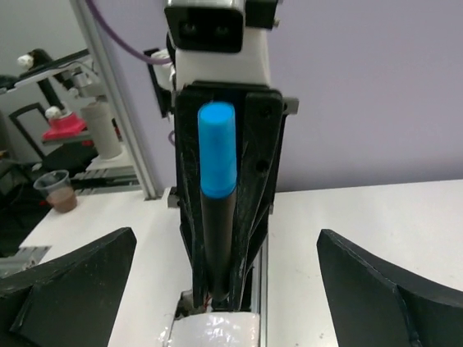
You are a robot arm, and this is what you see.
[request] What length does the blue cap at (216,118) have, in centimetres?
[reply] Best guess, 4.1 centimeters.
[request] Judging by the image, how wide do you think the blue cap at (216,118) is, in centimetres?
[reply] Something like 1.5 centimeters.
[request] distance camera the blue cap at (216,118)
Give it in centimetres.
[reply] The depth is 12.6 centimeters.
